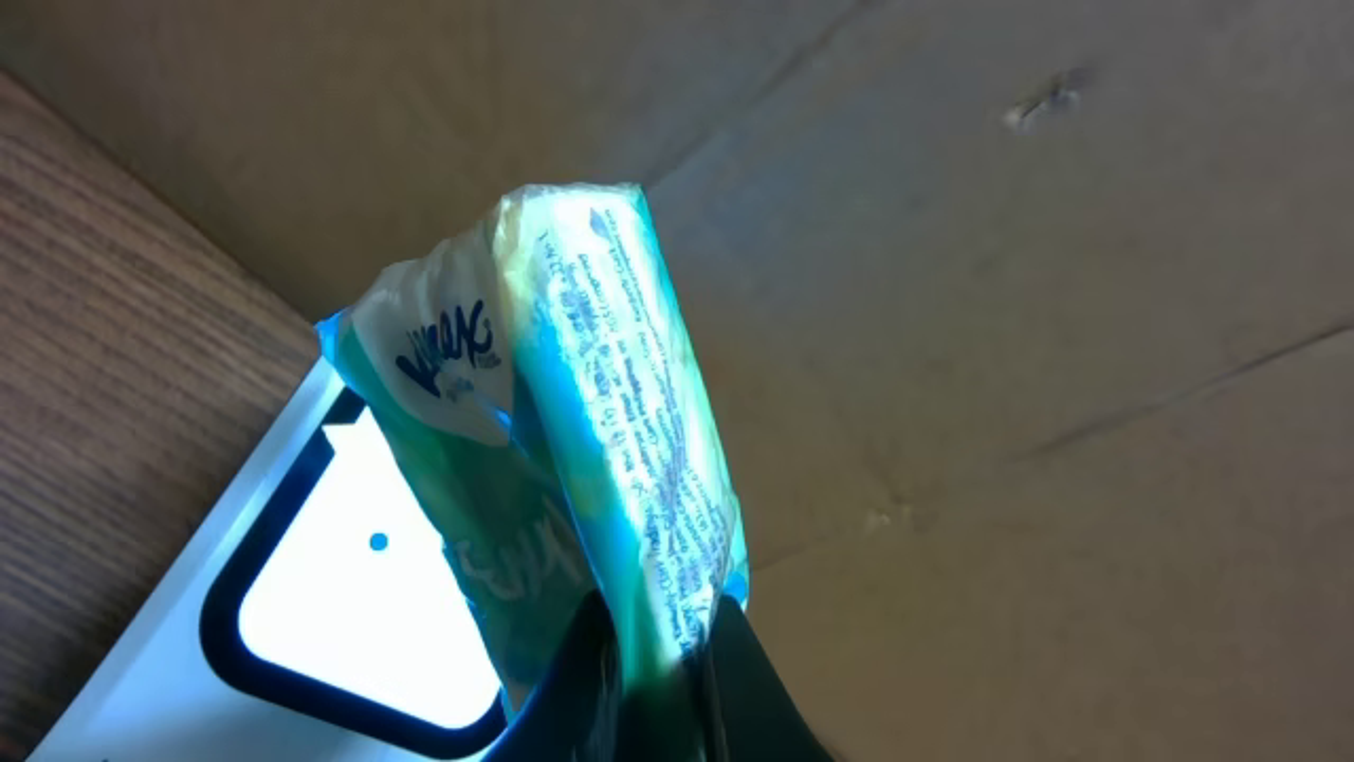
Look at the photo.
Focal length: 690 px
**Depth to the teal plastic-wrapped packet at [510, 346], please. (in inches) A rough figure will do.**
3 inches.

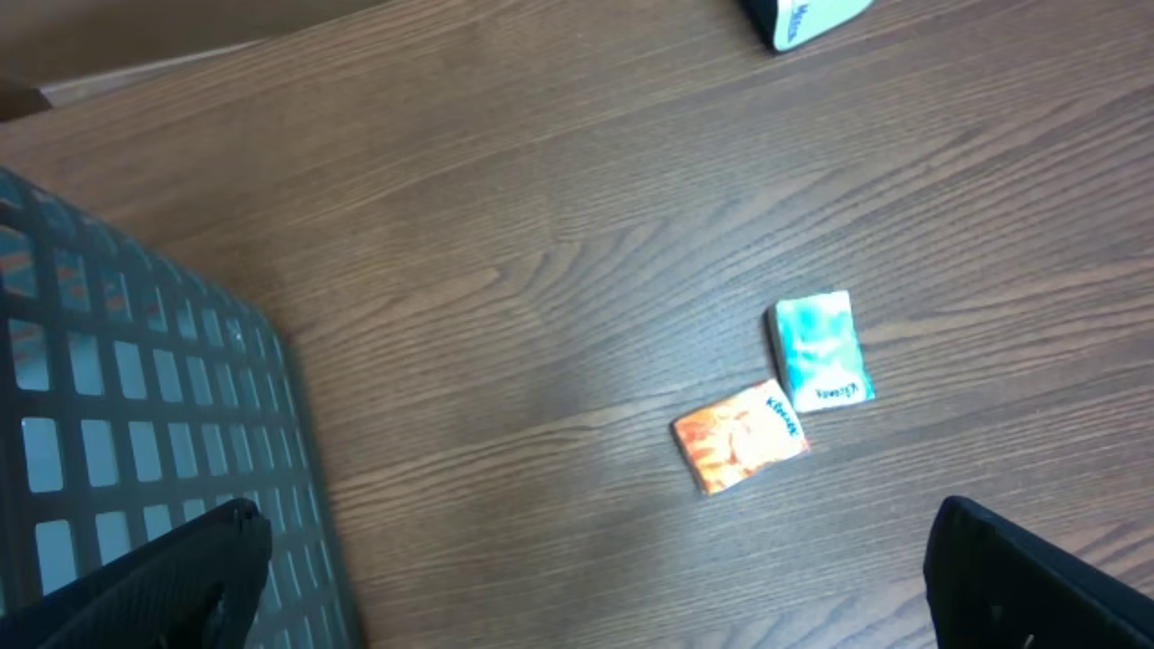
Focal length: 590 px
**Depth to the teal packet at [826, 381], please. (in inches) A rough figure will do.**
15 inches.

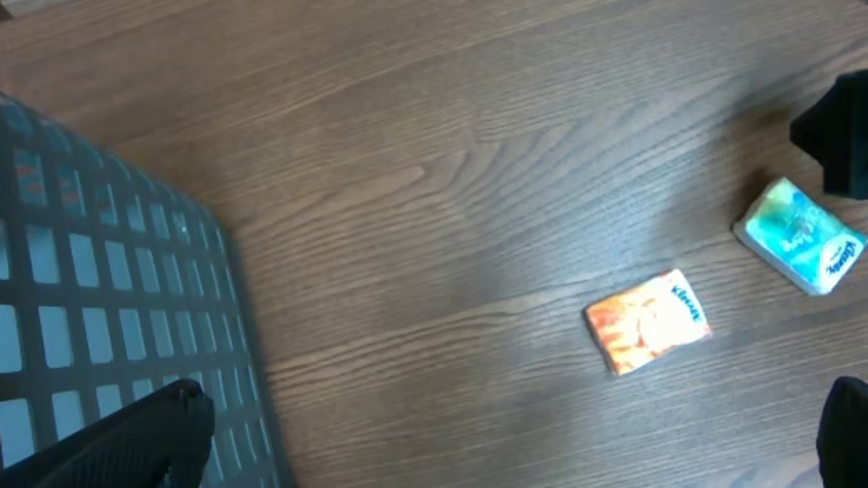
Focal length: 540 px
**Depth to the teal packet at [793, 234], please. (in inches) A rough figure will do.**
14 inches.

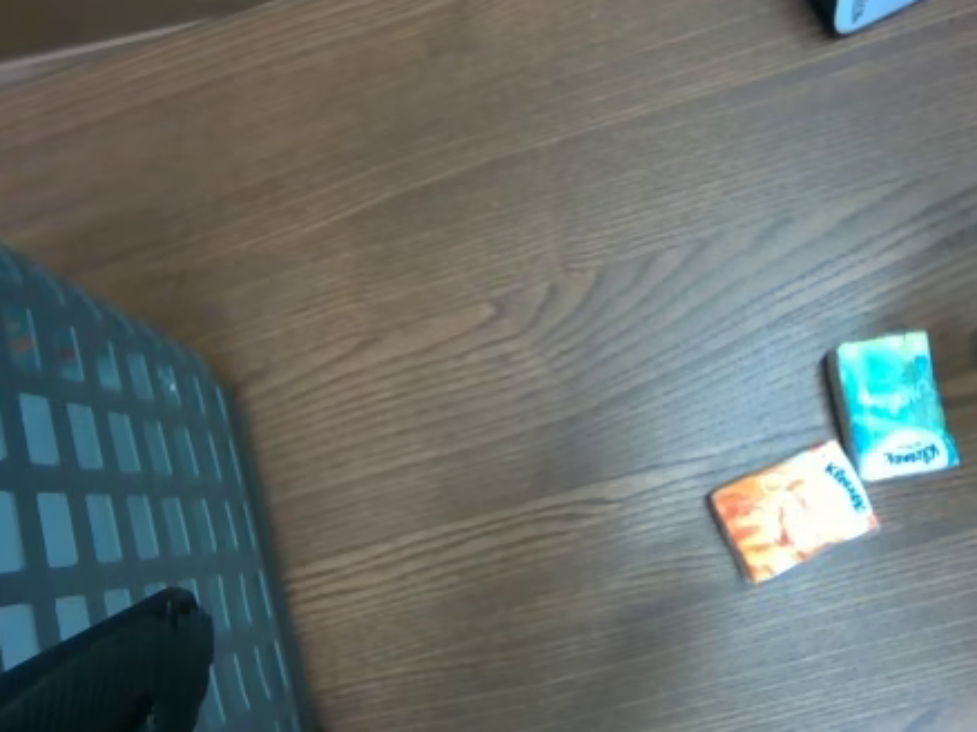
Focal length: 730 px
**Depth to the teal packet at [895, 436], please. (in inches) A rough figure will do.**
15 inches.

